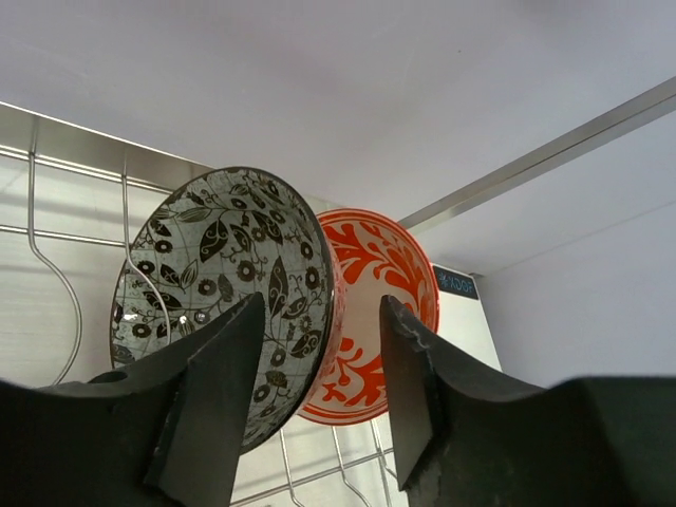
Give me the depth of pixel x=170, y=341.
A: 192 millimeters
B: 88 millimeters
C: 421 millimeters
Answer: A
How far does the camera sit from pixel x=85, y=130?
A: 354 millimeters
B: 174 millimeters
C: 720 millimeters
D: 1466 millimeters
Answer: B
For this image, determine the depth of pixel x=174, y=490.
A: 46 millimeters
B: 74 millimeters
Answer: B
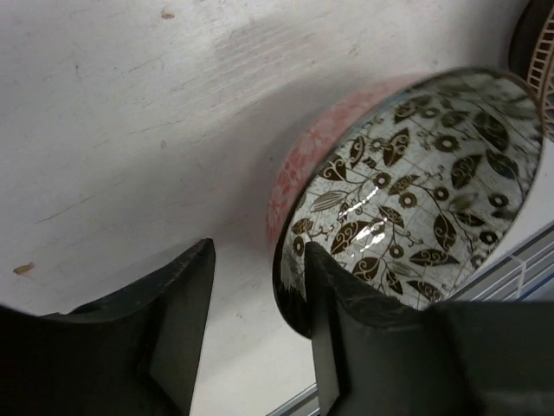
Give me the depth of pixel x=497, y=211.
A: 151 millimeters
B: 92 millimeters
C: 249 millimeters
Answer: A
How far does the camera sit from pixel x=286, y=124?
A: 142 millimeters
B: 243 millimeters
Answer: A
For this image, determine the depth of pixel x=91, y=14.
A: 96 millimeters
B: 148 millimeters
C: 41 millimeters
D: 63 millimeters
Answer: A
